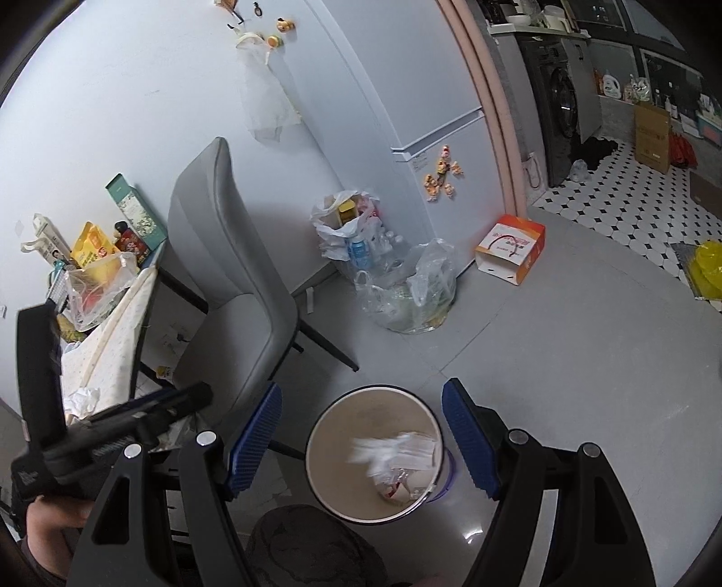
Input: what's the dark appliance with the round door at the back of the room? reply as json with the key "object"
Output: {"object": "washing machine"}
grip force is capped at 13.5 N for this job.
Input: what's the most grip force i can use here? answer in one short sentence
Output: the grip force is capped at 13.5 N.
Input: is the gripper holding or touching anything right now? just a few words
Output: nothing, the jaws look empty
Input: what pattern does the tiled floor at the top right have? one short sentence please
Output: it's white with small black diamond shapes.
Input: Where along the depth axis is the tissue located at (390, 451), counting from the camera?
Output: Maybe 57.6 centimeters.
